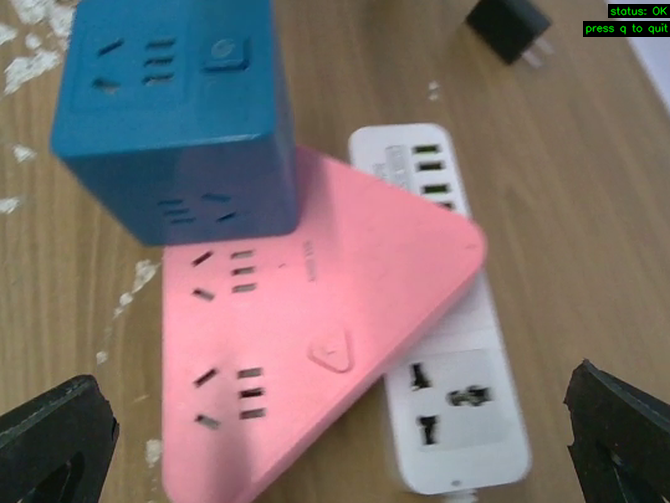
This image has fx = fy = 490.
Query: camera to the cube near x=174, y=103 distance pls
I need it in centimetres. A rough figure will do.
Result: 13
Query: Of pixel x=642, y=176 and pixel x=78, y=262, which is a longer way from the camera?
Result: pixel x=642, y=176
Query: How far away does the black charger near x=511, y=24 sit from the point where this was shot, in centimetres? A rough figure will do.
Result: 34
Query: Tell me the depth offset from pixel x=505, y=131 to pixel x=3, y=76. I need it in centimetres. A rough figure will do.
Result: -12
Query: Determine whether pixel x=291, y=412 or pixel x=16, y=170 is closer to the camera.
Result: pixel x=291, y=412
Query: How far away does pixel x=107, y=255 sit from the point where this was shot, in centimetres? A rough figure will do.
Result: 19
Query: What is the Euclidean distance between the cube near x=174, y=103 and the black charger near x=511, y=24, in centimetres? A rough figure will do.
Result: 29
